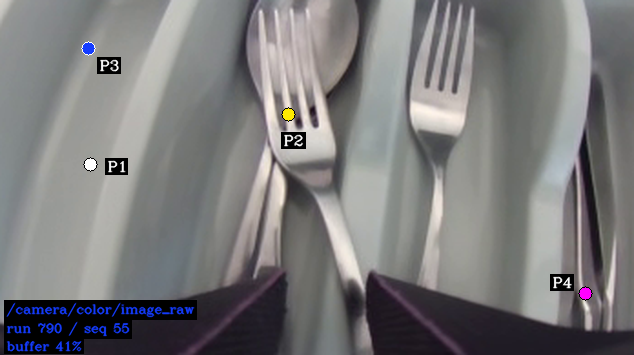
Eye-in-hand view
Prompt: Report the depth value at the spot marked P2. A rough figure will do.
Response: I'd estimate 0.14 m.

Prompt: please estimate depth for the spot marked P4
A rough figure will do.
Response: Estimated at 0.13 m.

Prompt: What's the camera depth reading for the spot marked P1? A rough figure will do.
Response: 0.16 m, roughly.

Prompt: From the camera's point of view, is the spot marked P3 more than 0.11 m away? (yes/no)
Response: yes

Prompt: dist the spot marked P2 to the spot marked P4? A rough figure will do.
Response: I get 0.13 m.

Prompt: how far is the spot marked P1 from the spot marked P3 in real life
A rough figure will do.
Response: The distance is about 0.06 m.

